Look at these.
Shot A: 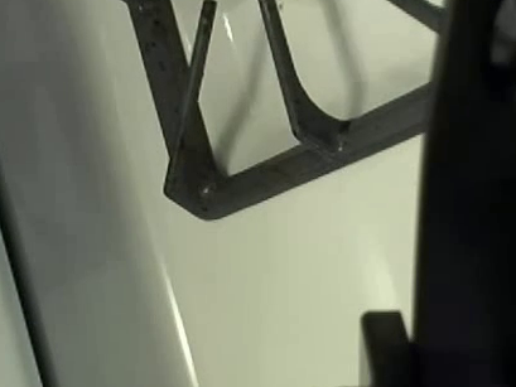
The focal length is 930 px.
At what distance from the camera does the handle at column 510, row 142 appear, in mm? Maybe 125 millimetres.
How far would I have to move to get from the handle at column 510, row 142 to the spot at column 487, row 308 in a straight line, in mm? It comes to 27 millimetres.
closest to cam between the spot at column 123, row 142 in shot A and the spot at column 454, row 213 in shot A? It looks like the spot at column 454, row 213 in shot A is nearer.
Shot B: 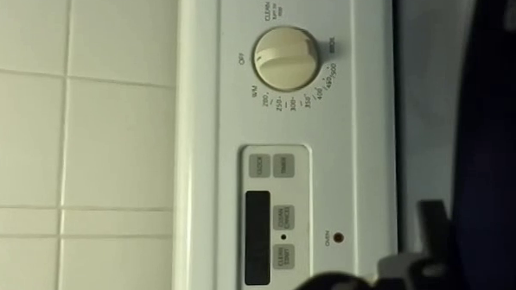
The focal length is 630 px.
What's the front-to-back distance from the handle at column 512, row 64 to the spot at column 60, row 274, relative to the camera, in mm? 502 millimetres behind.
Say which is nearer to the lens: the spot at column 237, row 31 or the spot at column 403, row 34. The nearer one is the spot at column 237, row 31.
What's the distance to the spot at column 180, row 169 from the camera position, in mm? It's 538 millimetres away.
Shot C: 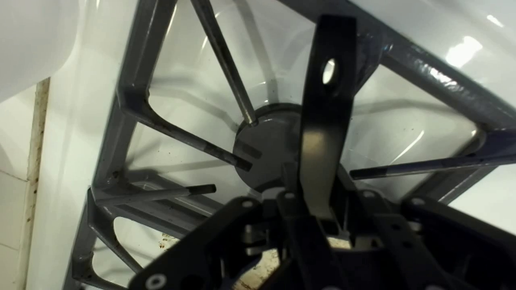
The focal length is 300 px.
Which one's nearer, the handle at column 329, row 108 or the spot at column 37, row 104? The handle at column 329, row 108.
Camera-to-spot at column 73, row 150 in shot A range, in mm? It's roughly 575 millimetres from the lens.
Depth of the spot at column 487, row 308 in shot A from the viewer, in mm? I'd estimate 138 millimetres.
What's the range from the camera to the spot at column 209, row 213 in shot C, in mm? The camera is 296 millimetres from the spot at column 209, row 213 in shot C.
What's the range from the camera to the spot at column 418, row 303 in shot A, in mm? Looks like 140 millimetres.
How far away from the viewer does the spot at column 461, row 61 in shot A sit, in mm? I'd say 122 millimetres.
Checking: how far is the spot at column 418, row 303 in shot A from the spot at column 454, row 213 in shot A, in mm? Just about 16 millimetres.
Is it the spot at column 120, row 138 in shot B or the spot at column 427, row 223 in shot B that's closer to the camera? The spot at column 427, row 223 in shot B is closer to the camera.
